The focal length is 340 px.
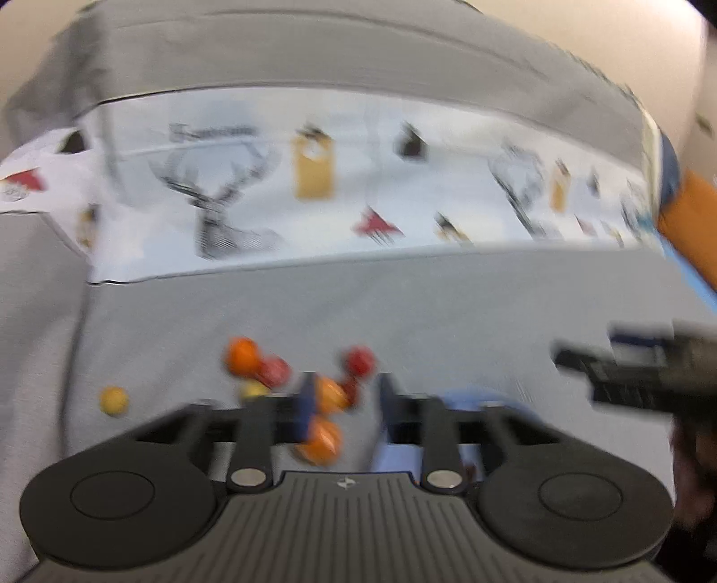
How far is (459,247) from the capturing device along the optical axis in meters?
0.541

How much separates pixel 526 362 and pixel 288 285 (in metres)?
0.319

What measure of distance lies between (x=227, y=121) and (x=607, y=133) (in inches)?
38.63

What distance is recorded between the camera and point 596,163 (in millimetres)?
698

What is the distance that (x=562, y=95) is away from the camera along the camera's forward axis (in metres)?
0.566

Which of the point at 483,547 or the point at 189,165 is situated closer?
the point at 483,547

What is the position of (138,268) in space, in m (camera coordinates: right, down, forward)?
(-0.293, -0.047, 0.395)

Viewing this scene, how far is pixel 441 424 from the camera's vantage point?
8.6cm

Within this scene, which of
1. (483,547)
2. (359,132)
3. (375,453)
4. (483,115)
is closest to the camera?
(483,547)

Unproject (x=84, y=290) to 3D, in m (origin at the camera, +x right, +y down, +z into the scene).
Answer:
(-0.318, -0.014, 0.309)

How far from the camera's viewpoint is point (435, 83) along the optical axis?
1.627 ft

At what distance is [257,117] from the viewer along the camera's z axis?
44.7cm

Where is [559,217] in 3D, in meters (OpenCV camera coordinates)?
(0.525, -0.213, 0.712)

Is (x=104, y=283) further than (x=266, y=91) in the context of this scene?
No

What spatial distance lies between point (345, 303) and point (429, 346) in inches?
4.44

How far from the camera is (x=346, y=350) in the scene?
1.180ft

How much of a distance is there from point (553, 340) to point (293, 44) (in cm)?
58.7

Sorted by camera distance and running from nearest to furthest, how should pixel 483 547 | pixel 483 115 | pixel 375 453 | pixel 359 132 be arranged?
pixel 483 547 → pixel 375 453 → pixel 359 132 → pixel 483 115

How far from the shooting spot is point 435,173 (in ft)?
1.870

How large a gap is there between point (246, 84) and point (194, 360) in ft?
1.312

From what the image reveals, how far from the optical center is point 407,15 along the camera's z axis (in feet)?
1.376

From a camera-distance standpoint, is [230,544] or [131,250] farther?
[131,250]

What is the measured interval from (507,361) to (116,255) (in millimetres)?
547
